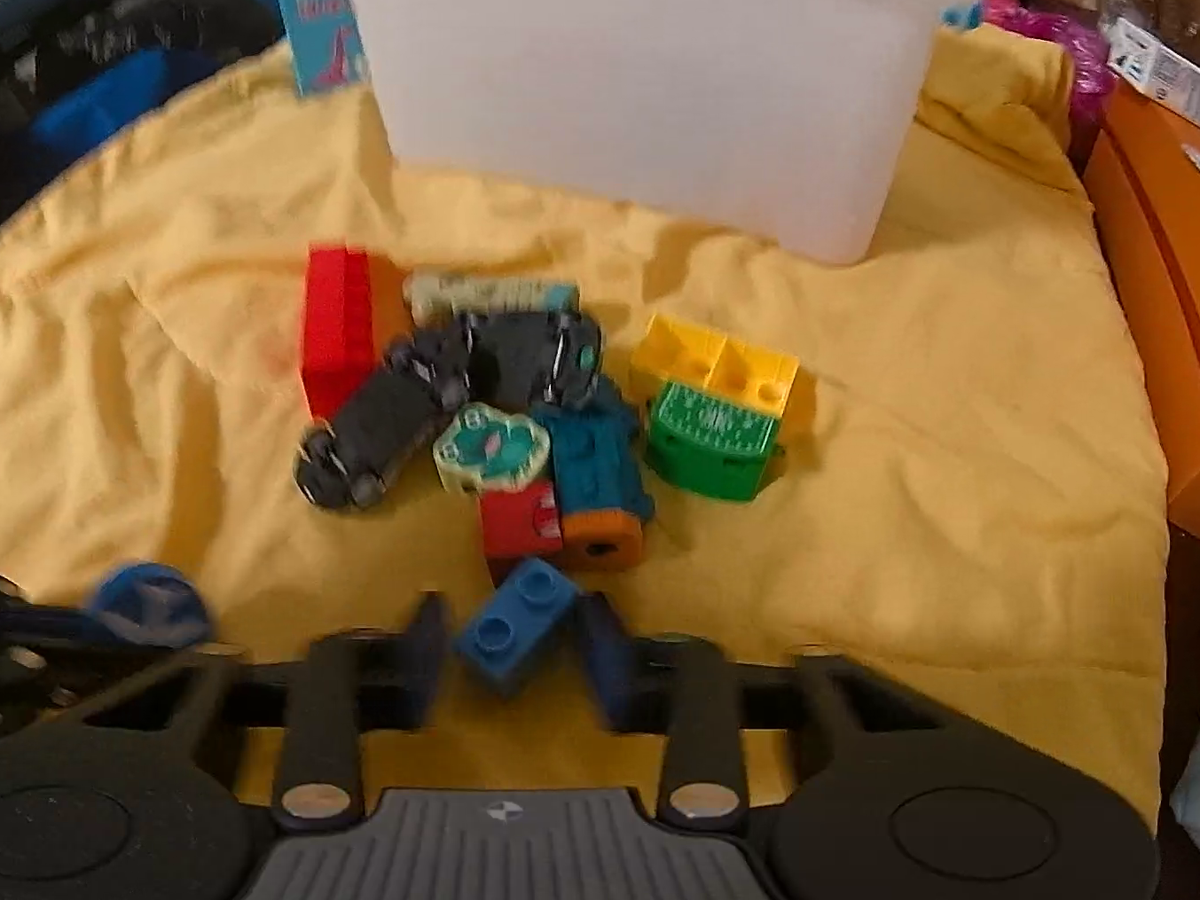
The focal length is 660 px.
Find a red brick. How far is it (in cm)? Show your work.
Position in the image: (519, 519)
Edge pixels: (483, 535), (559, 516)
Size in the image = sqrt((559 - 483)^2 + (535 - 516)^2) = 78 px
Actual size ≈ 2.1 cm
Distance = focal length * actual size / size in the image = 660 * 2.1 / 78 = 17.8 cm
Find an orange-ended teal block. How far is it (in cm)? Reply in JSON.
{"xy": [599, 488], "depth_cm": 17.7}
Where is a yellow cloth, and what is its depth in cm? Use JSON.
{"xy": [922, 479], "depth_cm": 18.2}
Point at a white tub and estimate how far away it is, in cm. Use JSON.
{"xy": [647, 62], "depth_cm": 21.6}
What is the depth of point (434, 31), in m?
0.242
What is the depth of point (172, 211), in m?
0.295
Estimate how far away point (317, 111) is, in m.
0.362
